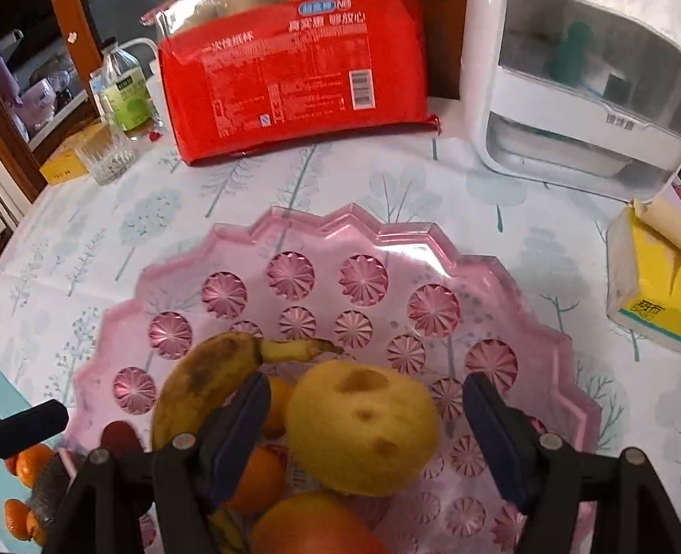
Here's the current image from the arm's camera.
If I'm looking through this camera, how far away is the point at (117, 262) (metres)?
~0.276 metres.
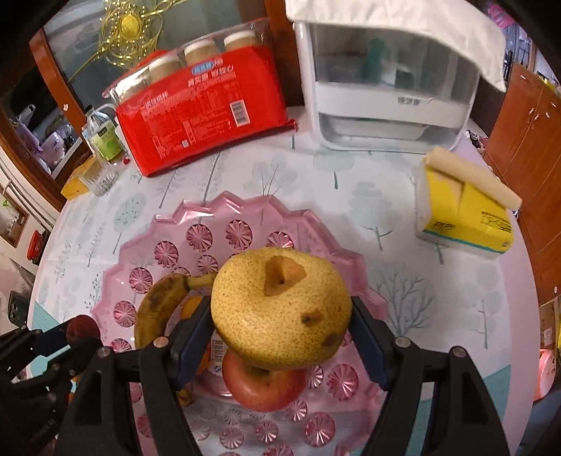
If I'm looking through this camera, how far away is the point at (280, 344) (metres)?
~0.079 metres.
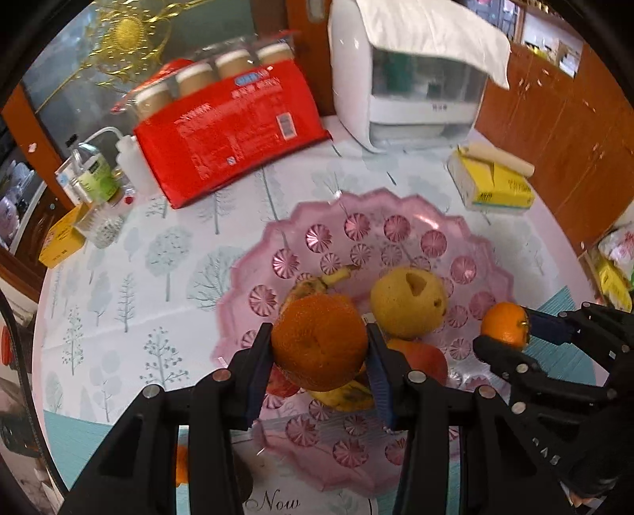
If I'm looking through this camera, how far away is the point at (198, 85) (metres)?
~0.243 metres.
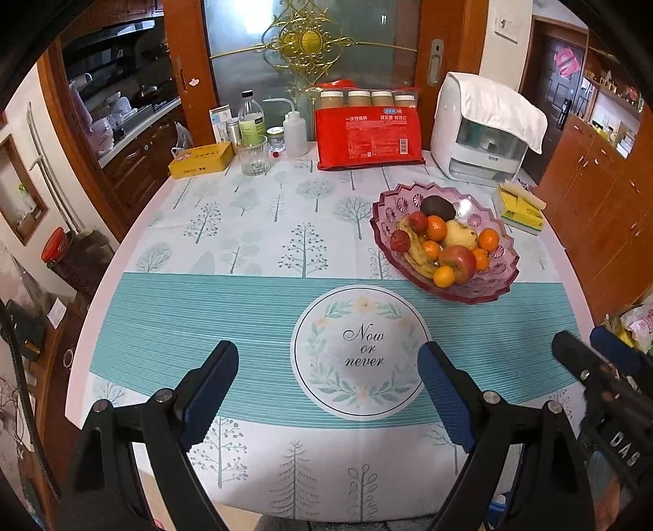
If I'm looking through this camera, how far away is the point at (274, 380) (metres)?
~0.312 metres.
